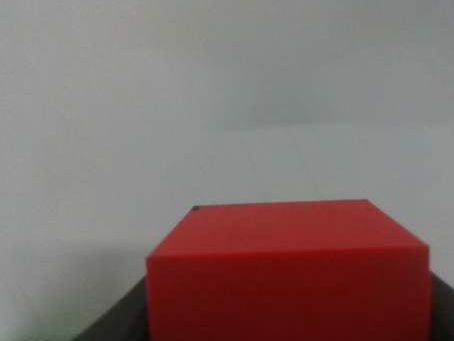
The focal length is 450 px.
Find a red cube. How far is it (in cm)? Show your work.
Pixel: (284, 276)
Opposite edges: (147, 275), (430, 275)
Span in pixels = 430 - 147 = 283 px
Actual span ≈ 5.8 cm
Distance from the camera = focal length × actual span / span in pixels = 450 × 5.8 / 283 = 9.2 cm
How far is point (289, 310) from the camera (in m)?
0.092
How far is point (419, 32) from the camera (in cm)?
22.6
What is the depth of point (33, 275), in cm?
21.1
